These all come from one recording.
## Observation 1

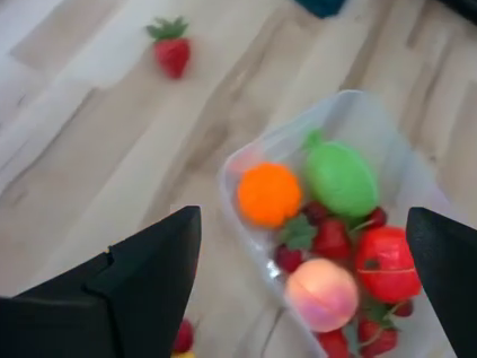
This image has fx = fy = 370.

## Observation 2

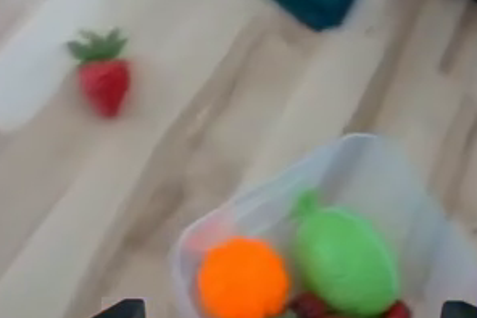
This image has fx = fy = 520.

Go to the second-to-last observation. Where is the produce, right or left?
right
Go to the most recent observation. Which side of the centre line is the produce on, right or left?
right
